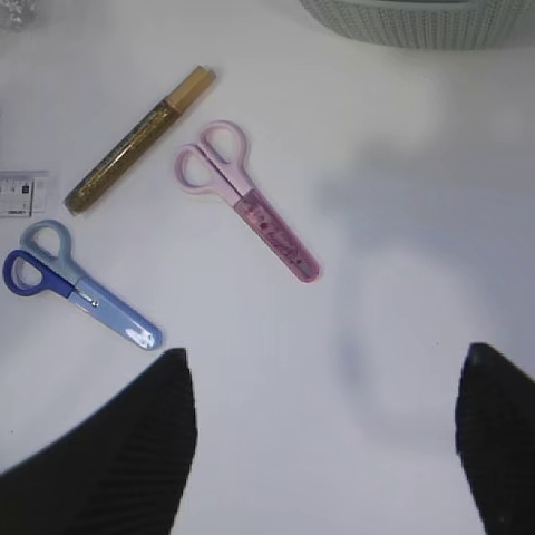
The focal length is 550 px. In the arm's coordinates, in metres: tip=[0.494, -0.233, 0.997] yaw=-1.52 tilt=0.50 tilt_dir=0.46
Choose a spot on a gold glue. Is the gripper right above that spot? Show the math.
Gold glue: pixel (142, 138)
Spot straight below the gripper: (390, 298)
Gap right in the picture: about -0.160 m
Gap up in the picture: about 0.102 m
Picture right, in the arm's axes = (cos(yaw), sin(yaw)) = (cos(-1.52), sin(-1.52)) = (0.051, -0.999)
Picture up, in the arm's axes = (-sin(yaw), cos(yaw)) = (0.999, 0.051)
Move = gap right * picture right + gap up * picture up = -0.160 * (0.051, -0.999) + 0.102 * (0.999, 0.051) = (0.094, 0.165) m
Target = tip + move = (0.494, -0.233) + (0.094, 0.165) = (0.588, -0.068) m
Length of the move = sqrt(0.094^2 + 0.165^2) = 0.190 m
Lined up (within 0.02 m)? 0.190 >= 0.02, so no
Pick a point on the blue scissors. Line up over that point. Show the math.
Blue scissors: pixel (75, 294)
Spot straight below the gripper: (390, 298)
Gap right in the picture: about -0.206 m
Gap up in the picture: about 0.000 m
Picture right, in the arm's axes = (cos(yaw), sin(yaw)) = (cos(-1.52), sin(-1.52)) = (0.051, -0.999)
Picture up, in the arm's axes = (-sin(yaw), cos(yaw)) = (0.999, 0.051)
Move = gap right * picture right + gap up * picture up = -0.206 * (0.051, -0.999) + 0.000 * (0.999, 0.051) = (-0.011, 0.206) m
Target = tip + move = (0.494, -0.233) + (-0.011, 0.206) = (0.483, -0.027) m
Length of the move = sqrt((-0.011)^2 + 0.206^2) = 0.206 m
Already lined up (within 0.02 m)? 0.206 >= 0.02, so no
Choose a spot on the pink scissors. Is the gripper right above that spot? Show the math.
Pink scissors: pixel (249, 201)
Spot straight below the gripper: (390, 298)
Gap right in the picture: about -0.088 m
Gap up in the picture: about 0.061 m
Picture right, in the arm's axes = (cos(yaw), sin(yaw)) = (cos(-1.52), sin(-1.52)) = (0.051, -0.999)
Picture up, in the arm's axes = (-sin(yaw), cos(yaw)) = (0.999, 0.051)
Move = gap right * picture right + gap up * picture up = -0.088 * (0.051, -0.999) + 0.061 * (0.999, 0.051) = (0.056, 0.091) m
Target = tip + move = (0.494, -0.233) + (0.056, 0.091) = (0.550, -0.142) m
Length of the move = sqrt(0.056^2 + 0.091^2) = 0.107 m
Lined up (within 0.02 m)? 0.107 >= 0.02, so no
